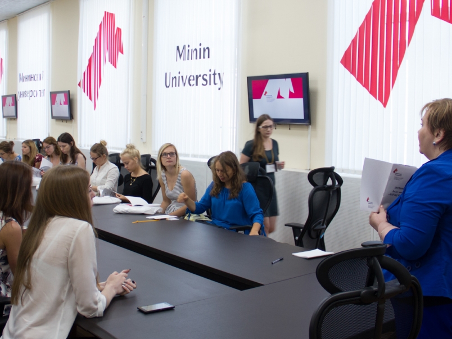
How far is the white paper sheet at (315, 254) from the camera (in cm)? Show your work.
Edges: (292, 254), (334, 253)
Actual size ≈ 23.3 cm
Size in the image = √((334 - 292)² + (254 - 253)²) = 42 px
Focal length ≈ 490 px
Distance from the camera = focal length · actual size / size in the image = 490 · 23.3 / 42 = 271.8 cm
